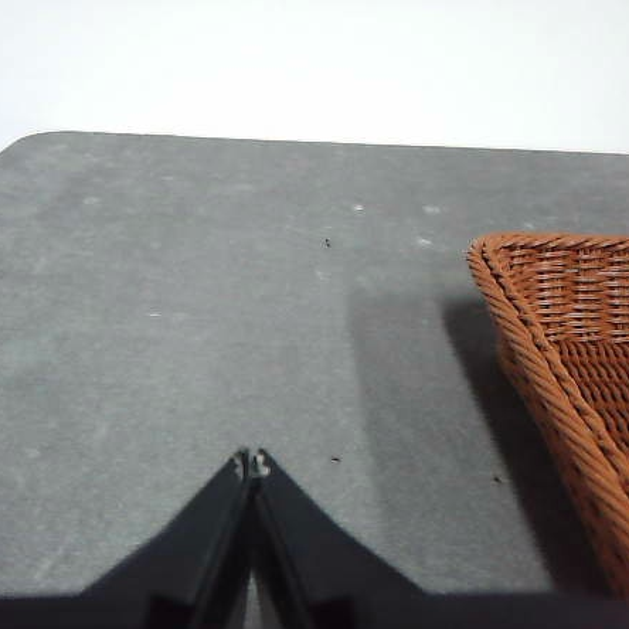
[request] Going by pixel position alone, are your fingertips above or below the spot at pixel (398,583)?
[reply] In the photo, the fingertips are above the spot at pixel (398,583).
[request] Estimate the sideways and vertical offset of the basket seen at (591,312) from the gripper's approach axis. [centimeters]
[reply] The gripper should go 19.6 centimeters to the right and 4.4 centimeters down.
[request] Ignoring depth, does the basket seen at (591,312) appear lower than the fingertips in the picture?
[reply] No.
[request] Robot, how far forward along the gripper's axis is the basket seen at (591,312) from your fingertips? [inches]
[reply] About 9.5 inches.
